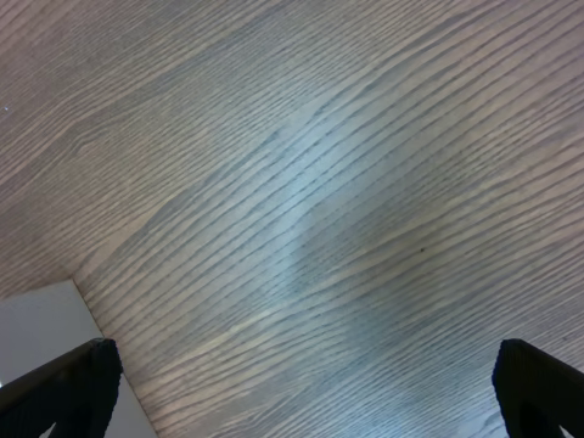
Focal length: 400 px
How far from the camera would you say the spot at (397, 111) is?
(A) 16.0 centimetres
(B) 30.8 centimetres
Answer: B
Distance of the spot at (357, 323) from the lens?
(A) 7.7 centimetres
(B) 15.6 centimetres
(C) 32.0 centimetres
Answer: C
The spot at (157, 102) vs the spot at (28, 342): is the first one farther from the camera?
(A) Yes
(B) No
Answer: A
Based on this photo, what's the distance between the spot at (157, 102) and the spot at (285, 113)?
(A) 3.8 centimetres
(B) 7.7 centimetres
(C) 10.9 centimetres
(D) 5.4 centimetres
Answer: C
depth from camera for the spot at (369, 95)
(A) 31.0 centimetres
(B) 53.5 centimetres
Answer: A
